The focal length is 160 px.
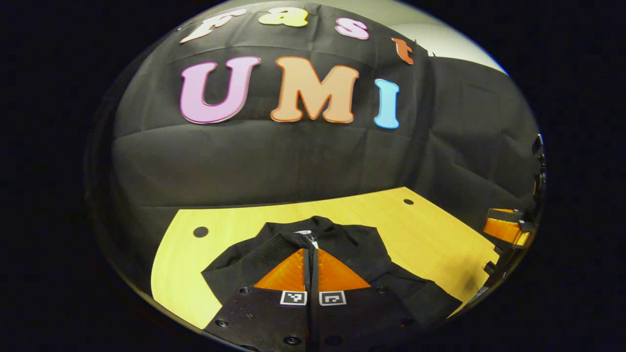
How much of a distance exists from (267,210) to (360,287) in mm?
475

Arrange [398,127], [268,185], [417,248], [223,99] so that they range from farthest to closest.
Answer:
[398,127], [268,185], [223,99], [417,248]

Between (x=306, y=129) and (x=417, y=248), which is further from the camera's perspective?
(x=306, y=129)

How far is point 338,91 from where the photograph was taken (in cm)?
49.0

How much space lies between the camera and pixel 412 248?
34.4 centimetres

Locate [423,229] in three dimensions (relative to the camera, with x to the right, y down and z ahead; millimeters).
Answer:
(404, 212, 430)

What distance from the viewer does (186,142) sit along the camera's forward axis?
1.275 feet

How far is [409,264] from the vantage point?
0.928ft

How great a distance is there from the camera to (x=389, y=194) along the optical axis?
0.70m

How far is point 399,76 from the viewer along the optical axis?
0.53m

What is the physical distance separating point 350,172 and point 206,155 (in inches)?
22.96

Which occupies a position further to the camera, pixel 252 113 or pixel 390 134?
pixel 390 134

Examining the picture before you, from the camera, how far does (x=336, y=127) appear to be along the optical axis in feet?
1.81

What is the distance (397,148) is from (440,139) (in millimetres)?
271

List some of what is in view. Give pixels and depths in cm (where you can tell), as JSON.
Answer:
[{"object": "black sleeve", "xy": [274, 247]}, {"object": "yellow wooden desk", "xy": [430, 235], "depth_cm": 39.1}]

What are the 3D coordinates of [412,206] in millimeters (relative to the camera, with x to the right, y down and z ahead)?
(450, 148, 590)

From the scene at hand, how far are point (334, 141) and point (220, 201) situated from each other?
0.52 m

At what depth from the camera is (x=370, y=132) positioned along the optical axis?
61.0 centimetres
